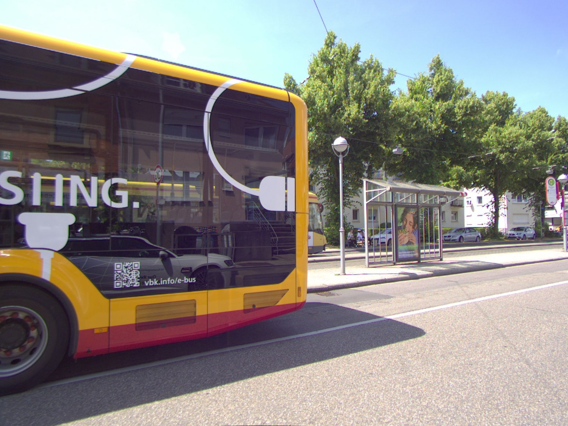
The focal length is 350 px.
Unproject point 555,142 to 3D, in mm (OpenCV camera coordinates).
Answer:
(27627, -6881, 37422)

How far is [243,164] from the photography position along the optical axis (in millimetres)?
5692

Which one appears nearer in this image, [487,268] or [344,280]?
[344,280]

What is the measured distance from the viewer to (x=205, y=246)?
3787 millimetres

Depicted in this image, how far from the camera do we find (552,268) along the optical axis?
37.0ft

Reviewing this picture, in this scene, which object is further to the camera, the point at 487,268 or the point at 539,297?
the point at 487,268

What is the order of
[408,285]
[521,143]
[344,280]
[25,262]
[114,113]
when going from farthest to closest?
[521,143]
[344,280]
[408,285]
[114,113]
[25,262]

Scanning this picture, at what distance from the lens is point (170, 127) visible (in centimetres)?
386

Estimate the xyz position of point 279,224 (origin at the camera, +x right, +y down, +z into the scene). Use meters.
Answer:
(-0.07, 0.14, 4.46)

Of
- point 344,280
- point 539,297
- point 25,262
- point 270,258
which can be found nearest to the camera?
point 25,262

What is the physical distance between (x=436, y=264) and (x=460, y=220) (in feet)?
153

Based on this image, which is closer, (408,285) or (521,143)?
(408,285)

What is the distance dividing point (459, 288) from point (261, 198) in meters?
5.66

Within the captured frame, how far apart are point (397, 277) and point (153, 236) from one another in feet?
25.8

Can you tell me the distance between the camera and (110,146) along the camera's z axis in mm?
3351

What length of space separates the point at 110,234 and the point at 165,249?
1.83 ft

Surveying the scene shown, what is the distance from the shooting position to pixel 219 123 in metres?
4.08

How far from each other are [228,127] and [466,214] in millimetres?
66345

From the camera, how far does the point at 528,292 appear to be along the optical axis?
752 cm

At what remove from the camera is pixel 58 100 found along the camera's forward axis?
10.2ft

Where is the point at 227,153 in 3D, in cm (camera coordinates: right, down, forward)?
(-100, -100, 608)

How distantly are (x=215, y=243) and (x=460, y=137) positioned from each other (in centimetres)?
3082

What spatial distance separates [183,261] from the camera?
3.76 m
